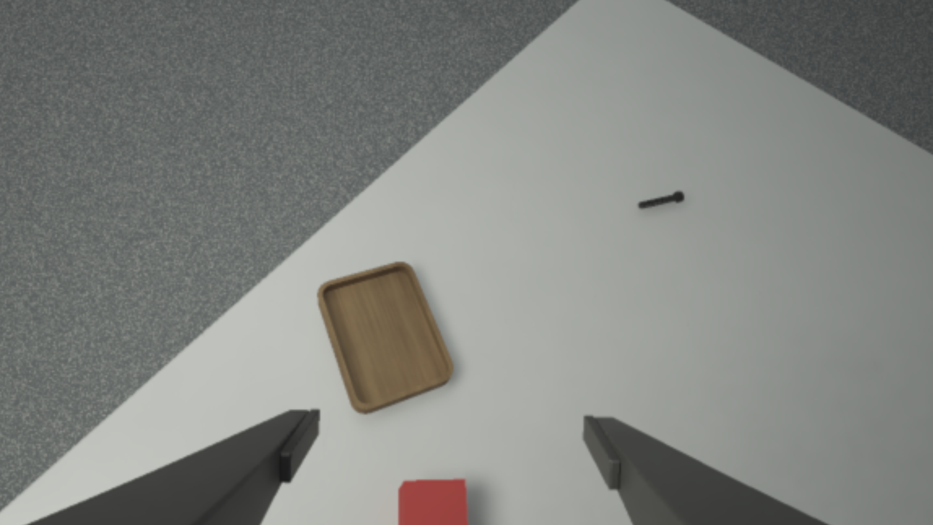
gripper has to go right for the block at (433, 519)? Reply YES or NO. NO.
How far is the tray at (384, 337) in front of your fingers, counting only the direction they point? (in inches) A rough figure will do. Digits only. 13
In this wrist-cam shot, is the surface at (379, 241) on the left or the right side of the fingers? left
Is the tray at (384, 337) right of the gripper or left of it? left
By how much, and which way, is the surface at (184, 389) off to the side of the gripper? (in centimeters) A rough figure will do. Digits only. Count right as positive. -20
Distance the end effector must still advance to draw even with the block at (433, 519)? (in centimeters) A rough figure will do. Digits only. 22
